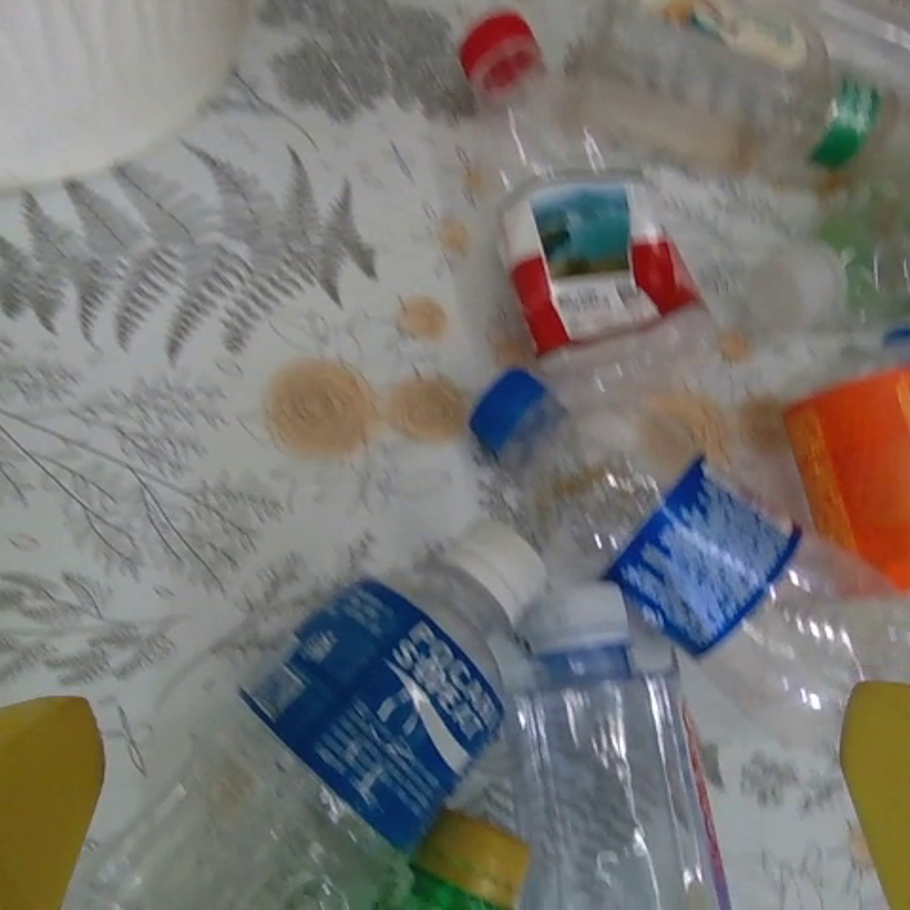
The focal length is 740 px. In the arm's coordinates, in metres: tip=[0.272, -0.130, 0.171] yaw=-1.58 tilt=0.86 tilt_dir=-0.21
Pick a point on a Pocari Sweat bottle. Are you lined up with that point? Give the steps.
Pocari Sweat bottle: pixel (321, 785)
Going straight down, the gripper lands at: (378, 742)
Error right in the image ≈ -0.013 m
Error up in the image ≈ -0.010 m
Image right, in the arm's axes = (cos(yaw), sin(yaw)) = (cos(-1.58), sin(-1.58)) = (-0.009, -1.000)
Image up, in the arm's axes = (-sin(yaw), cos(yaw)) = (1.000, -0.009)
Move = error right × image right + error up × image up = -0.013 × (-0.009, -1.000) + (-0.010) × (1.000, -0.009) = (-0.010, 0.013) m
New position = tip + move = (0.272, -0.130) + (-0.010, 0.013) = (0.262, -0.117) m
Length of the move = √((-0.010)² + 0.013²) = 0.016 m
Lined up (within 0.02 m)? 0.016 < 0.02, so yes
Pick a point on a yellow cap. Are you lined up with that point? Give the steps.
Yellow cap: pixel (473, 854)
Going straight down, the gripper lands at: (378, 742)
Error right in the image ≈ 0.028 m
Error up in the image ≈ -0.028 m
Image right, in the arm's axes = (cos(yaw), sin(yaw)) = (cos(-1.58), sin(-1.58)) = (-0.009, -1.000)
Image up, in the arm's axes = (-sin(yaw), cos(yaw)) = (1.000, -0.009)
Move = error right × image right + error up × image up = 0.028 × (-0.009, -1.000) + (-0.028) × (1.000, -0.009) = (-0.028, -0.028) m
New position = tip + move = (0.272, -0.130) + (-0.028, -0.028) = (0.244, -0.158) m
Length of the move = √((-0.028)² + (-0.028)²) = 0.040 m
Lined up (within 0.02 m)? 0.040 ≥ 0.02, so no
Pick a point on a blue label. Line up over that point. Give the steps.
Blue label: pixel (704, 560)
Going straight down, the gripper lands at: (378, 742)
Error right in the image ≈ 0.098 m
Error up in the image ≈ 0.051 m
Image right, in the arm's axes = (cos(yaw), sin(yaw)) = (cos(-1.58), sin(-1.58)) = (-0.009, -1.000)
Image up, in the arm's axes = (-sin(yaw), cos(yaw)) = (1.000, -0.009)
Move = error right × image right + error up × image up = 0.098 × (-0.009, -1.000) + 0.051 × (1.000, -0.009) = (0.050, -0.098) m
New position = tip + move = (0.272, -0.130) + (0.050, -0.098) = (0.322, -0.228) m
Length of the move = √(0.050² + (-0.098)²) = 0.110 m
Lined up before moving (within 0.02 m)? 0.110 ≥ 0.02, so no
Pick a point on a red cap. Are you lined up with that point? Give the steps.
Red cap: pixel (503, 29)
Going straight down, the gripper lands at: (378, 742)
Error right in the image ≈ 0.045 m
Error up in the image ≈ 0.269 m
Image right, in the arm's axes = (cos(yaw), sin(yaw)) = (cos(-1.58), sin(-1.58)) = (-0.009, -1.000)
Image up, in the arm's axes = (-sin(yaw), cos(yaw)) = (1.000, -0.009)
Move = error right × image right + error up × image up = 0.045 × (-0.009, -1.000) + 0.269 × (1.000, -0.009) = (0.269, -0.047) m
New position = tip + move = (0.272, -0.130) + (0.269, -0.047) = (0.541, -0.177) m
Length of the move = √(0.269² + (-0.047)²) = 0.273 m
Lined up (within 0.02 m)? 0.273 ≥ 0.02, so no
